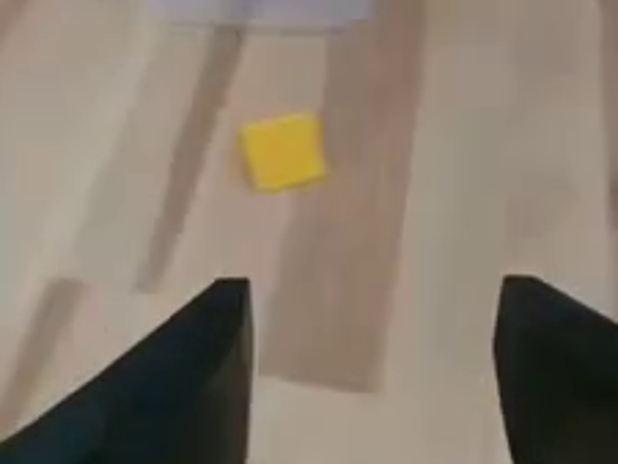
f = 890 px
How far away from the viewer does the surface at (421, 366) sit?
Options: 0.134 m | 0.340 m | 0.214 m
0.340 m

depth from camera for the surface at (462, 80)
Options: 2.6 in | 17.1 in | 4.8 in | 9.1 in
17.1 in

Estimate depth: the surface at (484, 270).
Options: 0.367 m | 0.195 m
0.367 m

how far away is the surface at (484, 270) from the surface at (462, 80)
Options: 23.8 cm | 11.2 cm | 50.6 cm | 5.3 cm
11.2 cm

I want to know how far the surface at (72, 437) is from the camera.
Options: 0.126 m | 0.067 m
0.067 m

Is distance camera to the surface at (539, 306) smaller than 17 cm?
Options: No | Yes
Yes

